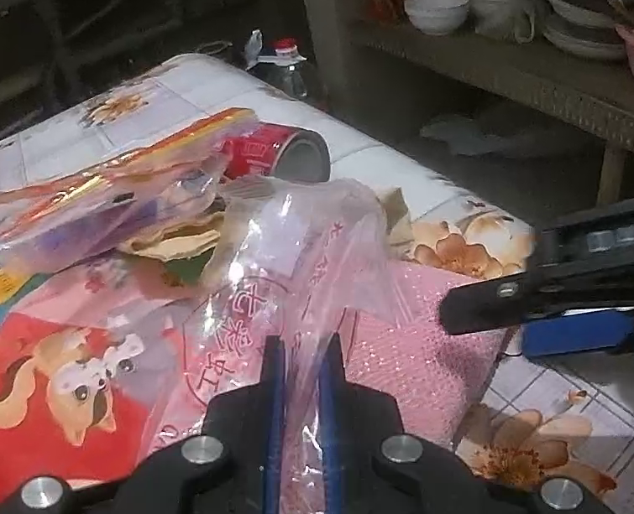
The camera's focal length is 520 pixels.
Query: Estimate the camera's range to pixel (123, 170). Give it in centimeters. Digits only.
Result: 20.5
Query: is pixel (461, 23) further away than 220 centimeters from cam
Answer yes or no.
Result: no
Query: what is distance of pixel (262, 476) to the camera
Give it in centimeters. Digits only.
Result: 7.6
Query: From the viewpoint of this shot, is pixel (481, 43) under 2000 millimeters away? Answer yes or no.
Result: yes
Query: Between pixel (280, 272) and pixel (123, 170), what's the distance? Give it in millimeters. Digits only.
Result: 96
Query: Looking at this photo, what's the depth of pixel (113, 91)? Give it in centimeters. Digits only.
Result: 63.9
